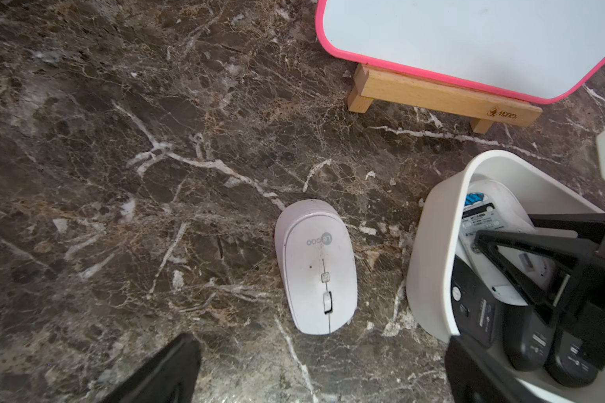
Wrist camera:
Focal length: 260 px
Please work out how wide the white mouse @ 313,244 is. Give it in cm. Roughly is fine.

6 centimetres.

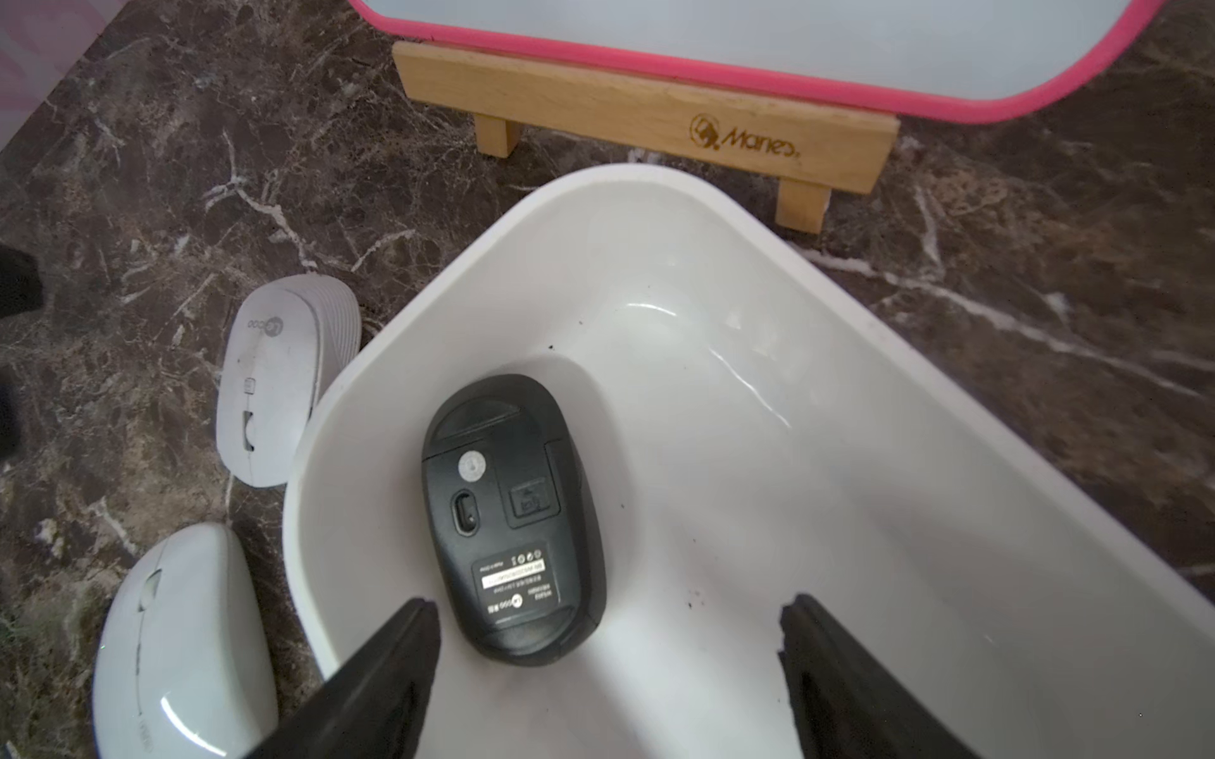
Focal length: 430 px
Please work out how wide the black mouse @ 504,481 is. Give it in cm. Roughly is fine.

6 centimetres.

